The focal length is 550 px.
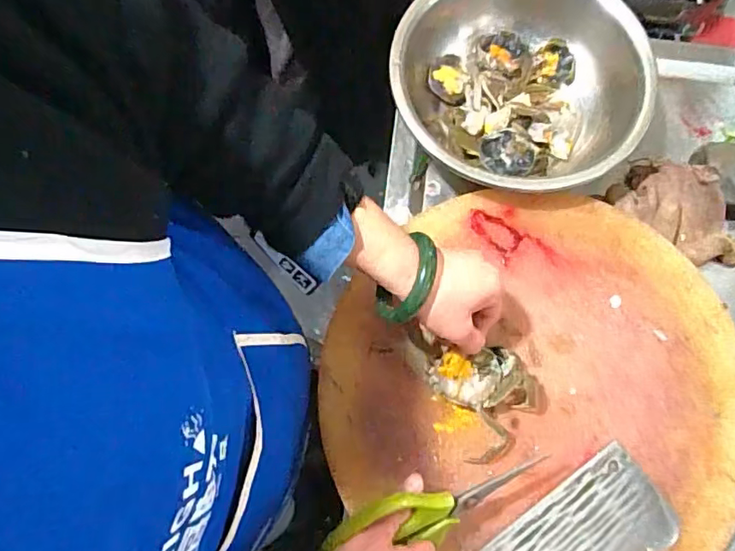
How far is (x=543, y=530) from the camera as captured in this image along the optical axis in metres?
0.476

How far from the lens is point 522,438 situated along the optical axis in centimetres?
50.6

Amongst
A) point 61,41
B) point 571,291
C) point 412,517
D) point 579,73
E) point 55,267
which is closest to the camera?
point 55,267

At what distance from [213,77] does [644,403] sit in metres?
0.465

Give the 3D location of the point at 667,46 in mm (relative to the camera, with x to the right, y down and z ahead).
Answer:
(381, -291, 678)

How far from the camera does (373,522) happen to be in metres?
0.400

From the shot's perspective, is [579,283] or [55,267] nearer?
[55,267]

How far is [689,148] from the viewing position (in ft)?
2.051

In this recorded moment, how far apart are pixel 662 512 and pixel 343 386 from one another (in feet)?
1.021

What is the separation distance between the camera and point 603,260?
553 mm

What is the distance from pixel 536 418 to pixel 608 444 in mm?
71

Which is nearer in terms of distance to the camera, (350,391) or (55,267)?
(55,267)

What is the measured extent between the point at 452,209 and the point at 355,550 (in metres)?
0.335

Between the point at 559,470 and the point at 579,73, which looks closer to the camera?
the point at 559,470

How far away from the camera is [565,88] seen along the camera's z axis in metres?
0.650

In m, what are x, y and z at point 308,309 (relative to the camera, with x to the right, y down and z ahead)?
(-0.055, 0.032, 0.520)

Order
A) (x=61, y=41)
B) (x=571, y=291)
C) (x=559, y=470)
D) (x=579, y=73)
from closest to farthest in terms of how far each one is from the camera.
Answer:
(x=61, y=41) < (x=559, y=470) < (x=571, y=291) < (x=579, y=73)

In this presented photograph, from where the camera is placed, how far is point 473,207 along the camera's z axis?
1.869 feet

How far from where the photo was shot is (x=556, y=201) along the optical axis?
0.572m

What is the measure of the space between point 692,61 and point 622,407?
18.01 inches

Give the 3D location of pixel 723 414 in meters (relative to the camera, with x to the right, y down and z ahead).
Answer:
(0.341, 0.134, 0.505)

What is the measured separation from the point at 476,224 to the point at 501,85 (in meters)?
0.207

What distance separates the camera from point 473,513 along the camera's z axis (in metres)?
0.493
